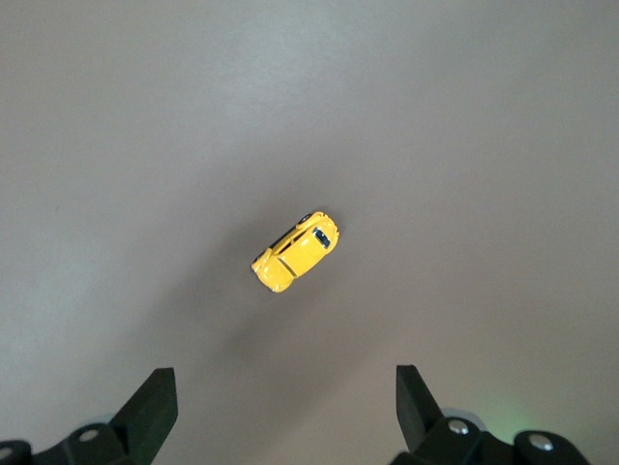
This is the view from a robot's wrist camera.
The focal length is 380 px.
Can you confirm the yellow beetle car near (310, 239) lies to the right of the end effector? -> Yes
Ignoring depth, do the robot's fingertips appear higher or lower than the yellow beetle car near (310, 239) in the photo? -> In the photo, the robot's fingertips appear lower than the yellow beetle car near (310, 239).
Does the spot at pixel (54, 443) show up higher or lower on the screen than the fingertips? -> In the photo, the spot at pixel (54, 443) appears lower than the fingertips.
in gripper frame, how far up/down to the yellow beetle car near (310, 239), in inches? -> 1 inch up.
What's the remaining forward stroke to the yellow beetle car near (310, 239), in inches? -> Roughly 10 inches.
